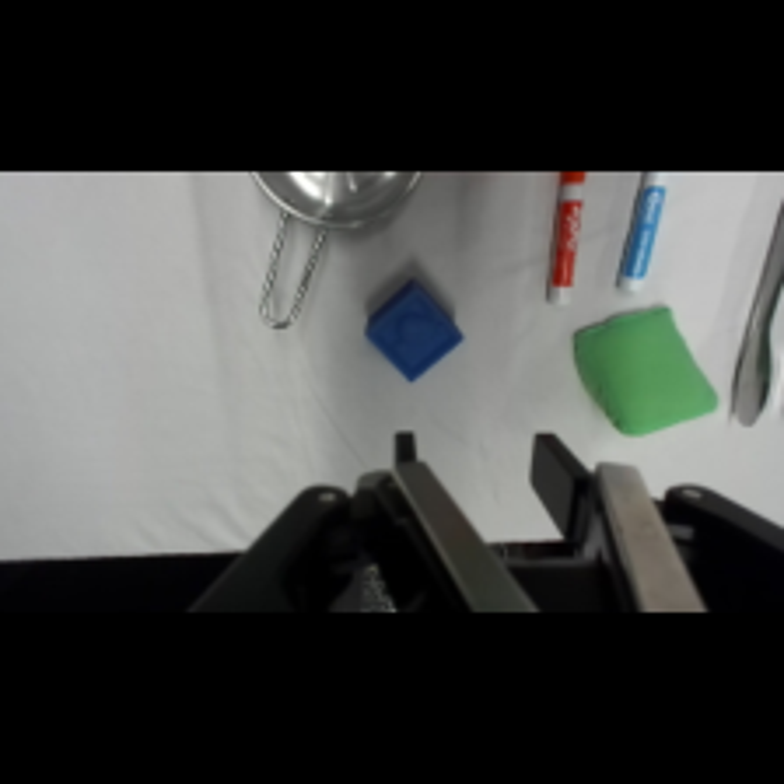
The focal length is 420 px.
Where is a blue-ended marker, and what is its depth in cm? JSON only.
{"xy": [642, 232], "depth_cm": 34.5}
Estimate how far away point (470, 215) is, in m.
0.350
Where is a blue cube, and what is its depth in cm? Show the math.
Pixel: (414, 330)
Edge pixels: (385, 357), (440, 303)
Size in pixels = sqrt((440 - 385)^2 + (357 - 303)^2) = 77 px
Actual size: about 6.0 cm
Depth = focal length * actual size / size in pixels = 420 * 6.0 / 77 = 32.7 cm
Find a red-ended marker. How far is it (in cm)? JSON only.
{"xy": [565, 236], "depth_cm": 34.5}
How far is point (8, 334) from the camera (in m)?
0.375
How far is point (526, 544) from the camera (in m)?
0.476
